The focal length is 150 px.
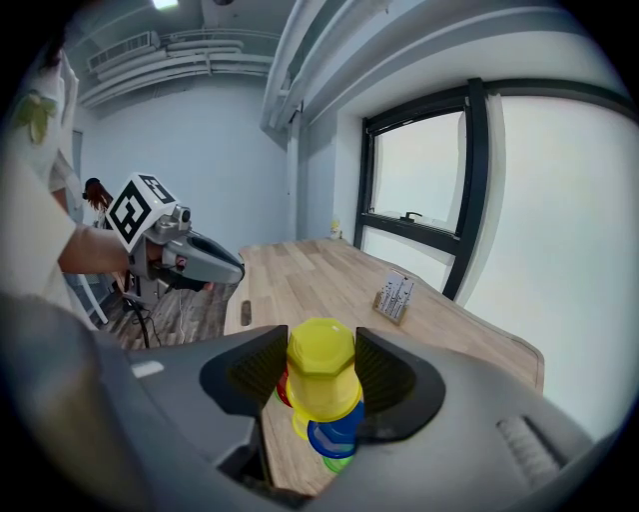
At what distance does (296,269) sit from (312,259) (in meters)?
0.140

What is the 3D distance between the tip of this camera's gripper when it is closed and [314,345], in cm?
1.7

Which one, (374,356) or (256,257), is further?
(256,257)

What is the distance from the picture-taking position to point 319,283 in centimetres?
59.0

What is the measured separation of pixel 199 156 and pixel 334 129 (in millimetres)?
1610

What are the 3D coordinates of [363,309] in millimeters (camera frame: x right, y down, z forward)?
(131, 180, 450)

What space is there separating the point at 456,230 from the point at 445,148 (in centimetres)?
48.9

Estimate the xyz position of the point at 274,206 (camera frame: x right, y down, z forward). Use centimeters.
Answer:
(-65.6, -62.7, 193.9)

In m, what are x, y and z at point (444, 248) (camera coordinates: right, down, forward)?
(0.685, -0.023, 0.707)

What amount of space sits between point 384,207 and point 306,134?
4.332 feet

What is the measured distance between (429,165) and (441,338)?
0.958 metres

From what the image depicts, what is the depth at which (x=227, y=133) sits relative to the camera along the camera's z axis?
1.365 meters

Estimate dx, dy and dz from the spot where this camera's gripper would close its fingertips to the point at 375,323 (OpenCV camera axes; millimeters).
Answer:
(159, 149, 286)

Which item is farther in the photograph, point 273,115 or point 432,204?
point 273,115

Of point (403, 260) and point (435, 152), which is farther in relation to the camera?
point (403, 260)

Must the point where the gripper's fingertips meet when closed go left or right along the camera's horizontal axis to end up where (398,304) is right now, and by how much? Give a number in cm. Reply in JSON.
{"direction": "right", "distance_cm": 22.5}

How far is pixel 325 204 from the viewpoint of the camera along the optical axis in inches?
53.25

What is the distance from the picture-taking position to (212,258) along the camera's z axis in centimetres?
16.2

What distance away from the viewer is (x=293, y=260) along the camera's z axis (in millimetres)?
791

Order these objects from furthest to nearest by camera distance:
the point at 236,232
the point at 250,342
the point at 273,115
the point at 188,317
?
the point at 236,232
the point at 273,115
the point at 188,317
the point at 250,342

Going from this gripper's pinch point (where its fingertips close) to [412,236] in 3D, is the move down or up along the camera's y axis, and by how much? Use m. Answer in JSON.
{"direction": "up", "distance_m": 0.160}

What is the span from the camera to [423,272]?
0.886 metres

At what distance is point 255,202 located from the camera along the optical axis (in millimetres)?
1821

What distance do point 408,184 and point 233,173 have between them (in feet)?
6.260

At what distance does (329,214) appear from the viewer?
130.7 centimetres

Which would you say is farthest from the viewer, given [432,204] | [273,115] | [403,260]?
[273,115]

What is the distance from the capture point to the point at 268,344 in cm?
6.8
